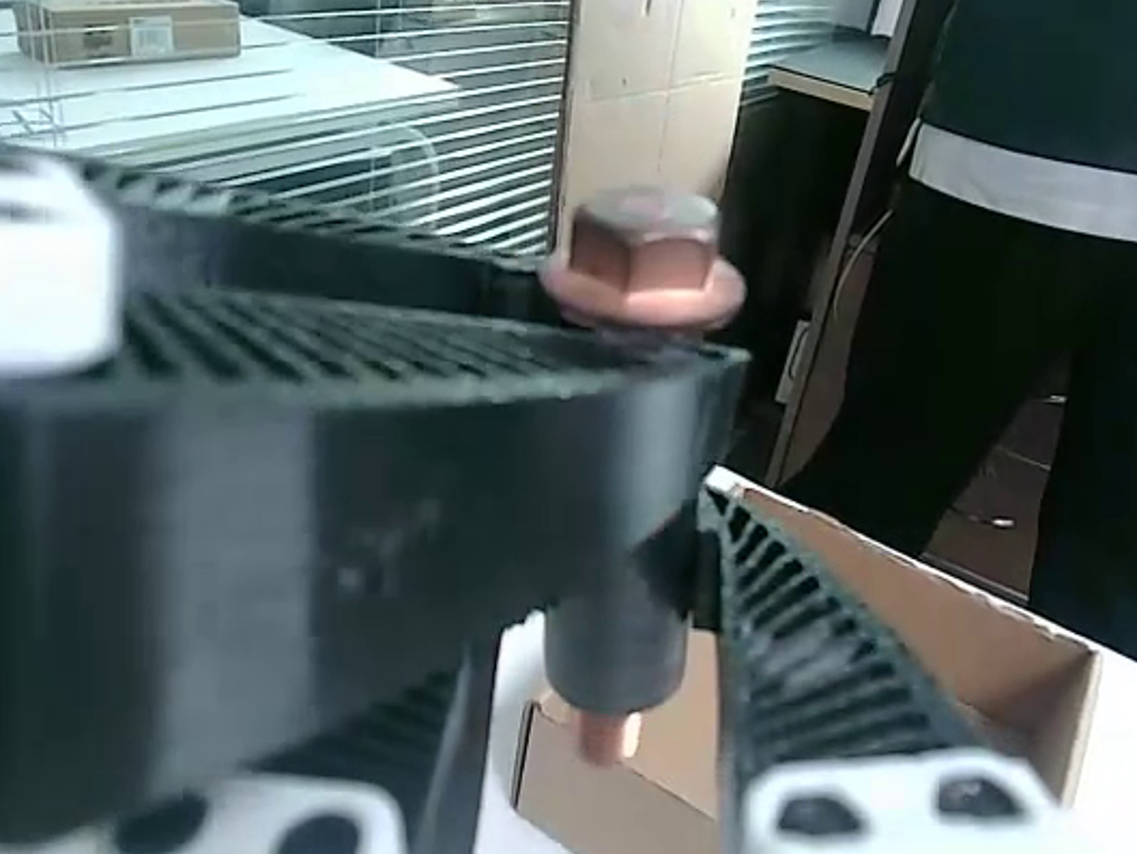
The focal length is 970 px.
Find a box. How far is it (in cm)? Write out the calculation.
Location: (125, 26)
Edge pixels: (18, 31), (239, 26)
Size in the image = sqrt((239 - 18)**2 + (31 - 26)**2) = 221 px
Real size ~ 15.9 cm
Depth = focal length * real size / size in the image = 970 * 15.9 / 221 = 69.8 cm
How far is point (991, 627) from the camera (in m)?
0.372
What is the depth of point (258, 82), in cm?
81.0
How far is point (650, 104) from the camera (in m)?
1.201
